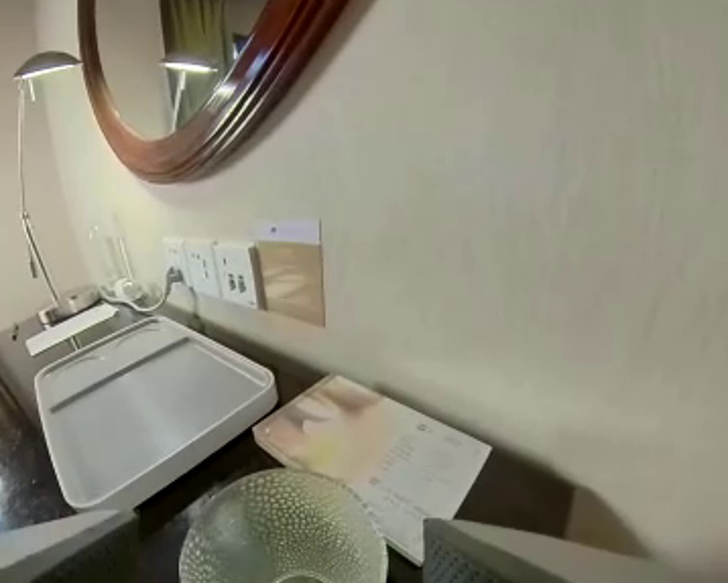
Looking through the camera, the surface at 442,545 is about 6.4 centimetres away.
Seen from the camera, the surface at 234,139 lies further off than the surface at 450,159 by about 8.2 centimetres.
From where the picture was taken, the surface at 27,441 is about 18.6 centimetres away.
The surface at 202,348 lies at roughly 36.8 centimetres from the camera.
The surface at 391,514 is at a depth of 17.4 centimetres.
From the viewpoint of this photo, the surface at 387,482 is 19.9 centimetres away.
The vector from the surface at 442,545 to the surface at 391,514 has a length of 13.8 centimetres.
